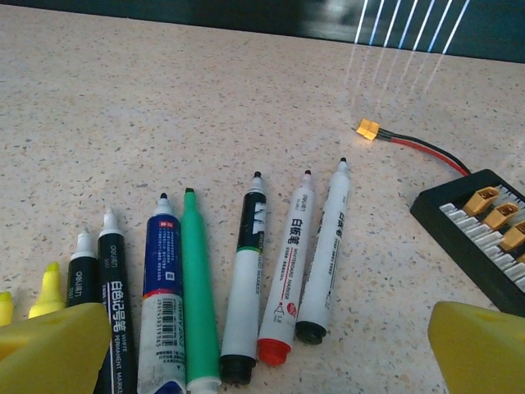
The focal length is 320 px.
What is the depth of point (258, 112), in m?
0.292
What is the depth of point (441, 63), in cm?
38.0
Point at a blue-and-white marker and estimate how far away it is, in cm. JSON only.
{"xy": [161, 355], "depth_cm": 13.6}
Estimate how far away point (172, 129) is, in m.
0.268
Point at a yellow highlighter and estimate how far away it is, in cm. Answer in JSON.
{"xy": [50, 301], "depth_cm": 15.4}
